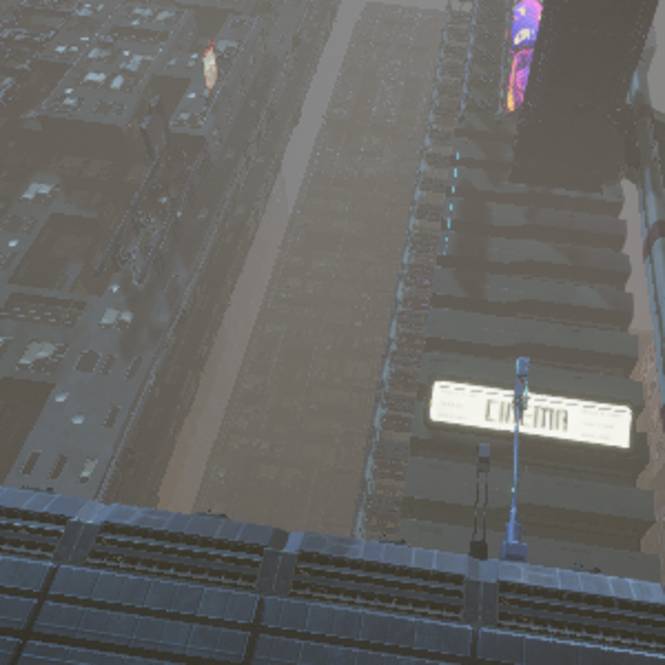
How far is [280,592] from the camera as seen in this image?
22169 mm

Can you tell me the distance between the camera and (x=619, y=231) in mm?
43291

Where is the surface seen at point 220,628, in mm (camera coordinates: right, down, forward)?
(-2854, 7828, 21430)

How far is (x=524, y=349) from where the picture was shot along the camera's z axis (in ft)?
131

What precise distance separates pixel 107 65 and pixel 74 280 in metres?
17.5

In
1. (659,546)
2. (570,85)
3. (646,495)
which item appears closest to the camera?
(646,495)

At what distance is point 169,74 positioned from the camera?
173 feet

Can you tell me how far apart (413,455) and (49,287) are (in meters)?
25.9

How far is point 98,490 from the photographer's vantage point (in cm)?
3993

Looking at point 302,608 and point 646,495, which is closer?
point 302,608

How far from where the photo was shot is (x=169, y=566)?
23.0 m

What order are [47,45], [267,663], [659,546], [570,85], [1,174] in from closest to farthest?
[267,663], [570,85], [1,174], [47,45], [659,546]

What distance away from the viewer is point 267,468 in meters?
64.3

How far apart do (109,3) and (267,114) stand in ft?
53.3

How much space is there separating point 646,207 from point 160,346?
2842cm

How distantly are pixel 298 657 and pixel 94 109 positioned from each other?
137 ft

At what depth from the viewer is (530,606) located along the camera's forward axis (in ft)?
71.1

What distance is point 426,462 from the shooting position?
35.9m

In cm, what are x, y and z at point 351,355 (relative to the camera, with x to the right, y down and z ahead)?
(219, 187, 7147)

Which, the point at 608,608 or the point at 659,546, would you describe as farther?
the point at 659,546

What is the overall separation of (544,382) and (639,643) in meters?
18.4

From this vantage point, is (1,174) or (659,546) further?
(659,546)

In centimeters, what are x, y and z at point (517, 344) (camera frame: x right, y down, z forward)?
(1047, 55, 3928)
